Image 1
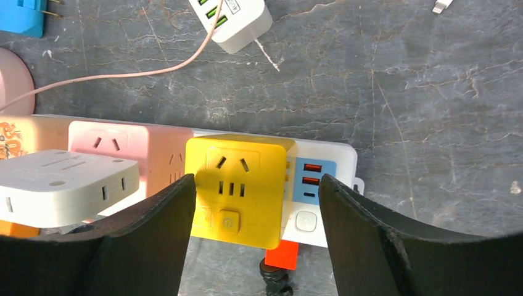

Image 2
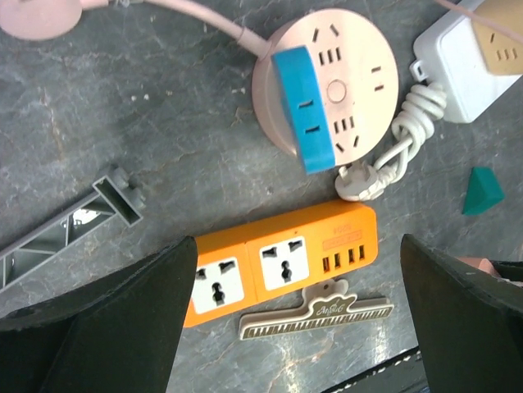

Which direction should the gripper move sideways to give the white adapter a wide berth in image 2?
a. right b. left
b
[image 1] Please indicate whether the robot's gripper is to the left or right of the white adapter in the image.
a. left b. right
b
